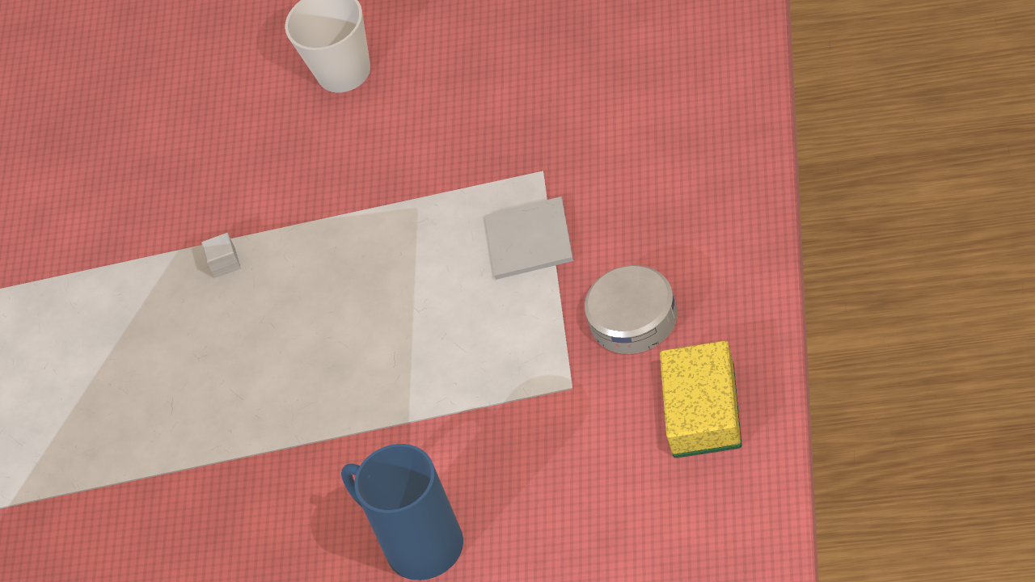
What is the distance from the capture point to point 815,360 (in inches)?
146.13

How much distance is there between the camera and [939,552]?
3521mm

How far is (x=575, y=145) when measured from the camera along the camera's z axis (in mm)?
3191

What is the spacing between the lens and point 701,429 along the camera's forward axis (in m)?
2.905

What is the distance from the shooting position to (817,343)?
3726 millimetres

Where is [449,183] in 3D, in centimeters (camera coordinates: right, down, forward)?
(-6.8, -10.8, 319.6)

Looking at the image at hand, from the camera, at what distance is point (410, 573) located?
9.552 ft

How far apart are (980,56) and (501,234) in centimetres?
102.1

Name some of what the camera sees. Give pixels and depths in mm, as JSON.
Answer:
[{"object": "mug", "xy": [407, 510], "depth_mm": 2829}, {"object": "cup", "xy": [331, 41], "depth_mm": 3321}]

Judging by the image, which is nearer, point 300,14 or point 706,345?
point 706,345

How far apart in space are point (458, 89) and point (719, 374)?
0.502 m

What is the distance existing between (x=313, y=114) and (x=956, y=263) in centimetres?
87.4

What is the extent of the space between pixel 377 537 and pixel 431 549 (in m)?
0.051

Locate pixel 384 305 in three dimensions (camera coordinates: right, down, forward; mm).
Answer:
(-130, 14, 3118)

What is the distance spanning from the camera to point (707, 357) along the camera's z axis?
295.2 cm

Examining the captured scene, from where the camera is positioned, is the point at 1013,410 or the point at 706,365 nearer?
the point at 706,365

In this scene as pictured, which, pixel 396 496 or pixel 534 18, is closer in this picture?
pixel 396 496

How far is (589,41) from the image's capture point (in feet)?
10.730
